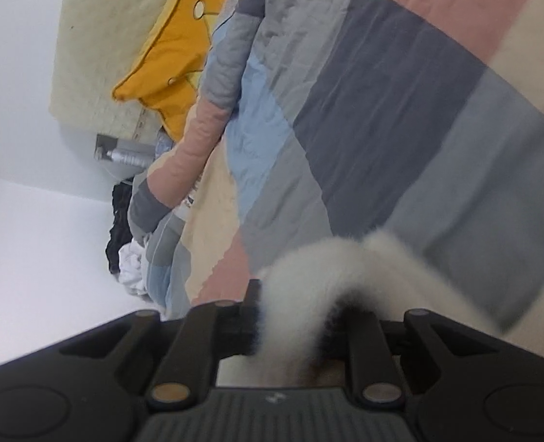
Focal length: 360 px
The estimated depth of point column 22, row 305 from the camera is 43.8 in.
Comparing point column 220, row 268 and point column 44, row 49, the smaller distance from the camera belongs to point column 220, row 268.
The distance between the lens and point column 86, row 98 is 42.2 in.
